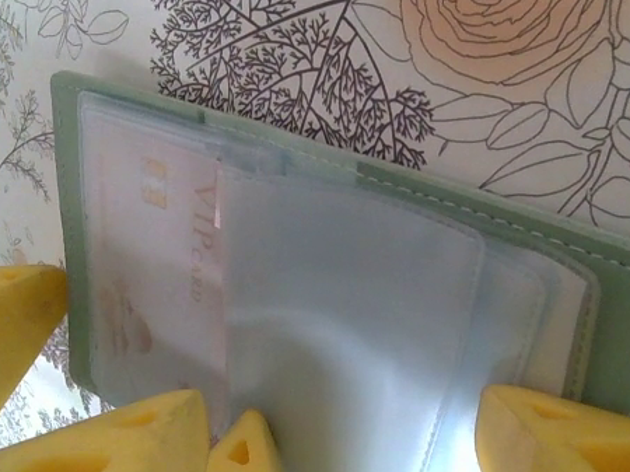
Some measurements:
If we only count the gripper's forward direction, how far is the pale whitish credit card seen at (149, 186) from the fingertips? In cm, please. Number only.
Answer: 5.5
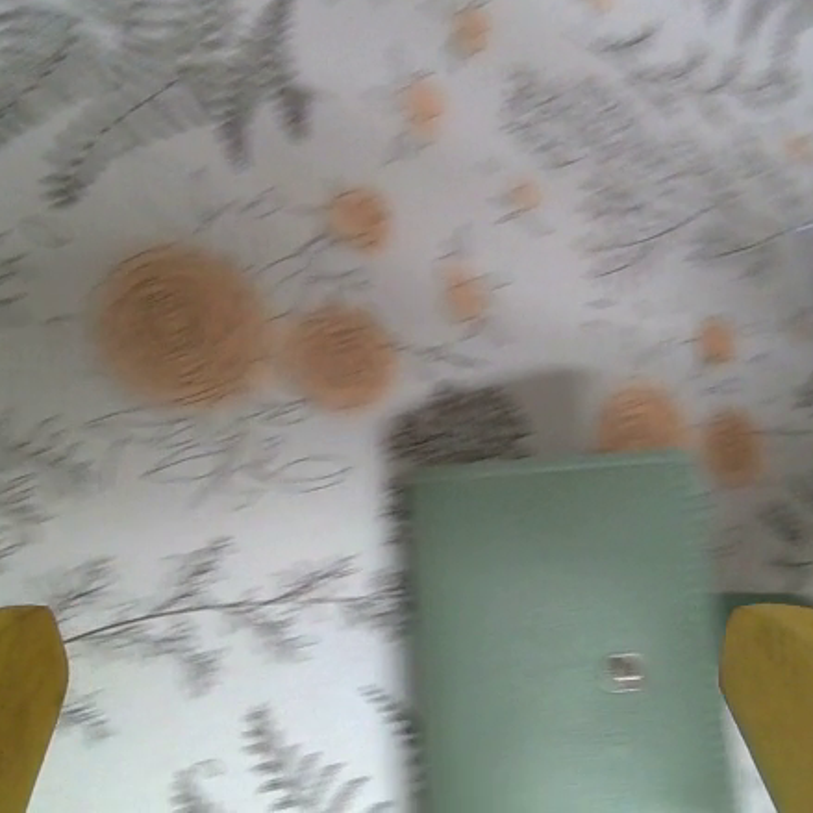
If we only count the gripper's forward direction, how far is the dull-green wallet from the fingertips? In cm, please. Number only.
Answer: 5.7
